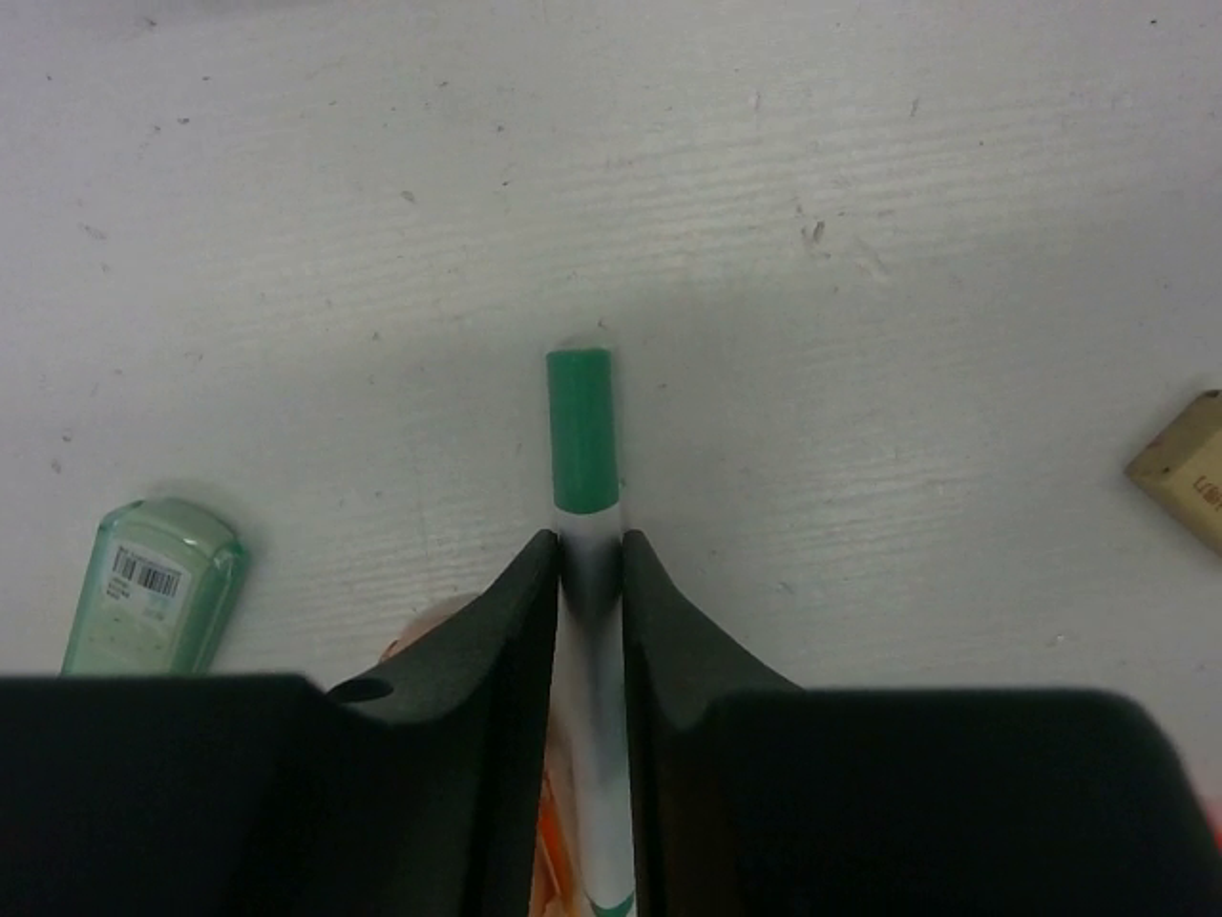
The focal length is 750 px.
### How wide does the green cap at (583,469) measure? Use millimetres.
12 mm

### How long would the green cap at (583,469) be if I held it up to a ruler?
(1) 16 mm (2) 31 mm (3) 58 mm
(2)

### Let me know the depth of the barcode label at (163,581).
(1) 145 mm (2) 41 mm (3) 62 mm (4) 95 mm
(1)

